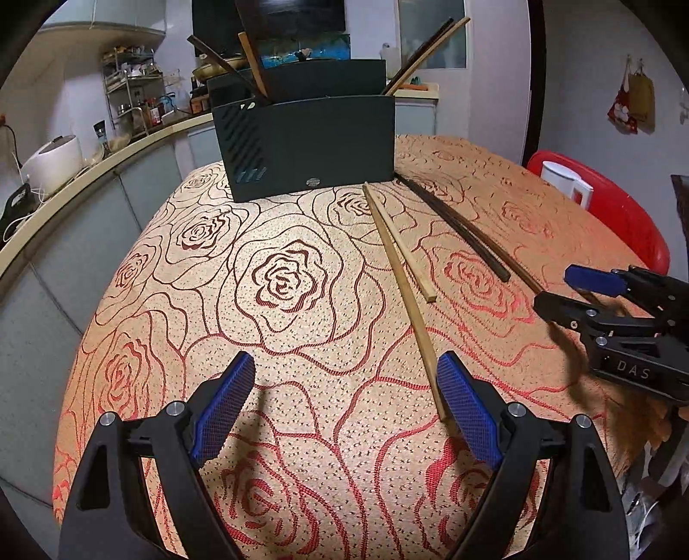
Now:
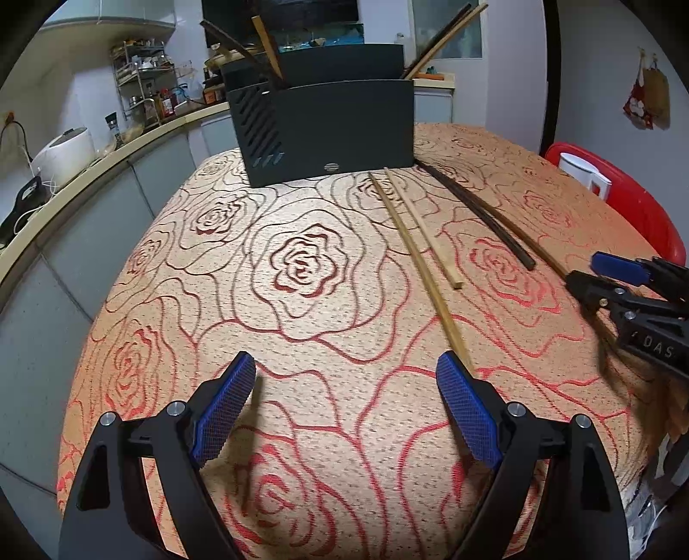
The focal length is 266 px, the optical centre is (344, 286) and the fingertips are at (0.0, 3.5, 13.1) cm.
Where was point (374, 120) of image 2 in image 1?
[355, 136]
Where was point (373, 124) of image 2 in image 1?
[353, 139]
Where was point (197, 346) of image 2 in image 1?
[185, 359]
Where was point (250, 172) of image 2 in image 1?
[234, 187]
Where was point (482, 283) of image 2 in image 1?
[456, 296]
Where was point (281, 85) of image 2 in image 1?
[265, 101]
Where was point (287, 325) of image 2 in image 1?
[269, 339]
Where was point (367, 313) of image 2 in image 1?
[345, 327]
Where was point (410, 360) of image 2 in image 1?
[384, 371]
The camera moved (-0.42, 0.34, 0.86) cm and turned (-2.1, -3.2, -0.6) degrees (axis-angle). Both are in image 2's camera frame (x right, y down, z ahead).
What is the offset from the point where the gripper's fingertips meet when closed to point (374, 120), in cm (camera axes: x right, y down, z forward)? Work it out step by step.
Same point in image 1: (355, 136)
Lens distortion: too large to triangulate
Estimated depth ≈ 25.5 cm
Right of the camera ≈ 3.4 cm
Down from the camera ≈ -18.5 cm
From the fingertips = (right, down, depth) - fingertips = (3.4, -18.5, 25.5) - (0.0, 3.5, 13.1) = (3.4, -22.0, 12.4) cm
Would the fingertips close on that exact spot? no
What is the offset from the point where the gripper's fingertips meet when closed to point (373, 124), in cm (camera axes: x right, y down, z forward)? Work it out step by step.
Same point in image 1: (353, 139)
Lens distortion: too large to triangulate
Estimated depth ≈ 25.8 cm
Right of the camera ≈ 3.3 cm
Down from the camera ≈ -18.2 cm
From the fingertips = (right, down, depth) - fingertips = (3.3, -18.2, 25.8) - (0.0, 3.5, 13.1) = (3.3, -21.7, 12.7) cm
Would the fingertips close on that exact spot? no
